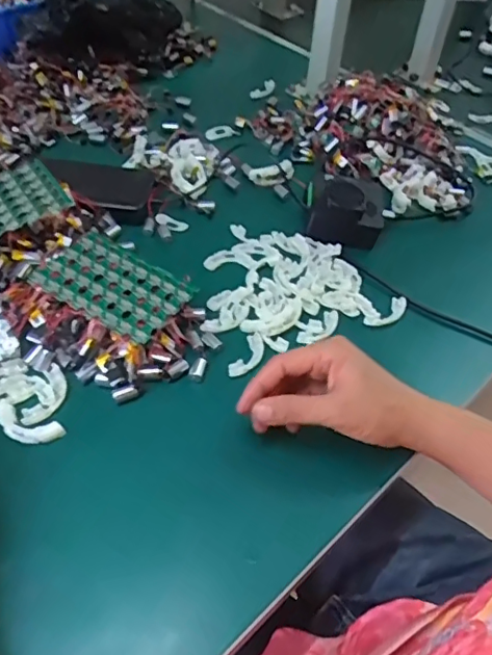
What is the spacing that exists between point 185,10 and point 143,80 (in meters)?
0.388

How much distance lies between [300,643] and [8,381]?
0.319 metres

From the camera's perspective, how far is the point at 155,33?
892 mm

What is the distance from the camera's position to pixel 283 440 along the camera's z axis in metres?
0.470

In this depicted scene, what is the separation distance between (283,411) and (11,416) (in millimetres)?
211

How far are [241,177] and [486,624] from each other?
1.786 feet

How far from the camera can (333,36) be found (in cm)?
79.4

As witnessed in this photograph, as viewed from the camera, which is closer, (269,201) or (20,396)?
(20,396)

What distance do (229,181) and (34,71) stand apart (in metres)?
0.344

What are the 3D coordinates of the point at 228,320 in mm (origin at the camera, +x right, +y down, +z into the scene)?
(-16, -6, 529)

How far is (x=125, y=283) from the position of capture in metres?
0.506

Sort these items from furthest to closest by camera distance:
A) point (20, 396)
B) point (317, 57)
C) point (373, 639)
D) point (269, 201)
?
1. point (317, 57)
2. point (269, 201)
3. point (20, 396)
4. point (373, 639)

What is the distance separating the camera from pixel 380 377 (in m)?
0.424

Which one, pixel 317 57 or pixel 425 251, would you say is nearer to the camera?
pixel 425 251

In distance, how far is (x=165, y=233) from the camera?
1.995ft

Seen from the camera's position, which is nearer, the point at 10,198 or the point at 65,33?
the point at 10,198

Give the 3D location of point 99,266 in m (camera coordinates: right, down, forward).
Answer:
(-0.129, -0.053, 0.516)

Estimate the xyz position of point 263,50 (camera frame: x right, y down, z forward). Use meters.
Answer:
(0.031, -0.482, 1.026)

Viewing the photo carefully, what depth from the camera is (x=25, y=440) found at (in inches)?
17.20

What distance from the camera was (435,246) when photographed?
2.184 feet

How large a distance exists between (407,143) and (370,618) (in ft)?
1.791

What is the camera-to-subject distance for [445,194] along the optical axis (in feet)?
2.198

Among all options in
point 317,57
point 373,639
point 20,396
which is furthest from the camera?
point 317,57
